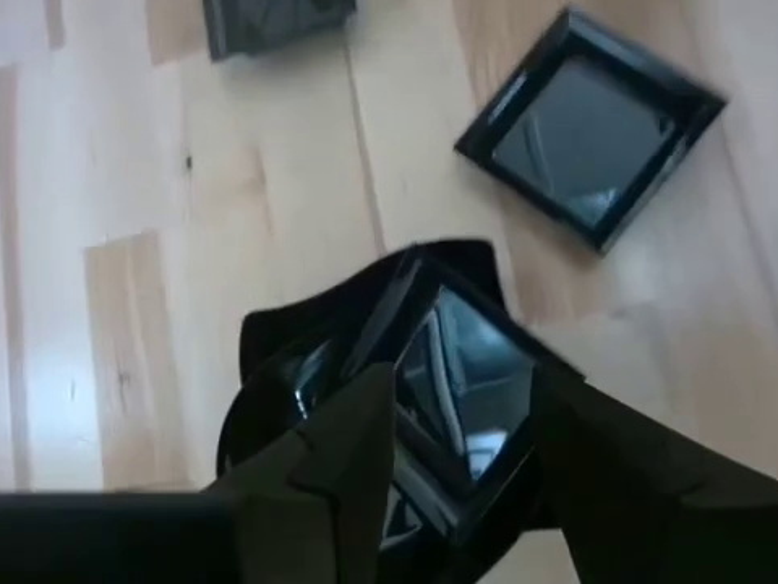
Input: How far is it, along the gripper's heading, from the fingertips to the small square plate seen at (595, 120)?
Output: 9.1 centimetres.
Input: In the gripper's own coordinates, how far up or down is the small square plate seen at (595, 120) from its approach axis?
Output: Up 4.8 centimetres.
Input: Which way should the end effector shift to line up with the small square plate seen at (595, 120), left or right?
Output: Right.
